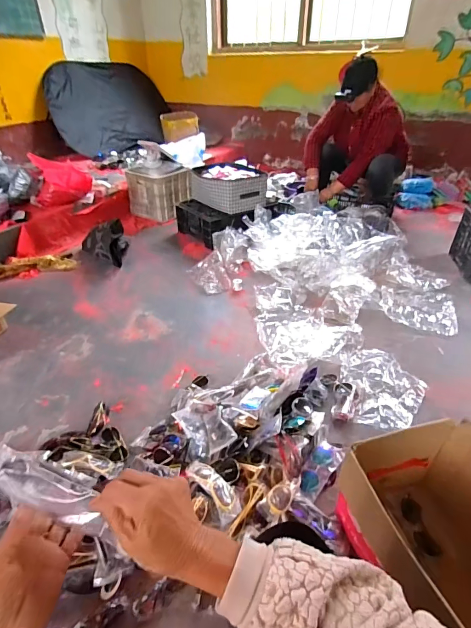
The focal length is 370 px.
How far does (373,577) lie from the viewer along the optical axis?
0.337 m

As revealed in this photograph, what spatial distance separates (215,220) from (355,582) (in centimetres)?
205.1

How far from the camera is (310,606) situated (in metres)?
0.281

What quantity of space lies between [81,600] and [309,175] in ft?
7.793

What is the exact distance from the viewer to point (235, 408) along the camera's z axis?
41.65 inches

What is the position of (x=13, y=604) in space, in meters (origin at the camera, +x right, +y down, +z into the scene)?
(-0.194, 0.253, 0.301)

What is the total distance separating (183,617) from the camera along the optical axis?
712 mm

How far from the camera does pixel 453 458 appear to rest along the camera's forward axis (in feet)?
2.859

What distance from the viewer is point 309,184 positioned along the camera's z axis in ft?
7.910

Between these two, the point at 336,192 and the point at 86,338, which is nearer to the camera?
the point at 86,338

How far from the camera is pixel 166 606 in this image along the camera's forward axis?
727 millimetres

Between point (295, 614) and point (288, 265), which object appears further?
point (288, 265)

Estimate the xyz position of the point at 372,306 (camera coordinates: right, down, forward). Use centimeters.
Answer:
(59.9, -3.1, 161.8)

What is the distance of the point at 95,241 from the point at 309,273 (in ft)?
4.077

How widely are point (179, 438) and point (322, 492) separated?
416 mm

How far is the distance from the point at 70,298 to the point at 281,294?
1017mm

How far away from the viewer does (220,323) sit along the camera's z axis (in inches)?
64.76

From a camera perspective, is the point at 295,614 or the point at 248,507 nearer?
the point at 295,614

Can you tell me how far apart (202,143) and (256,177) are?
0.667 meters

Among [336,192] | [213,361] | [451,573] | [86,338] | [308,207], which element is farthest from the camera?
[336,192]

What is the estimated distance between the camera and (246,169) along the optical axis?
2382 mm

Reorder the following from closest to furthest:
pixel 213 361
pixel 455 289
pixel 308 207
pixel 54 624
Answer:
pixel 54 624 → pixel 213 361 → pixel 455 289 → pixel 308 207

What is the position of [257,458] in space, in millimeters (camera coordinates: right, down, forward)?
(61, 403, 1000)
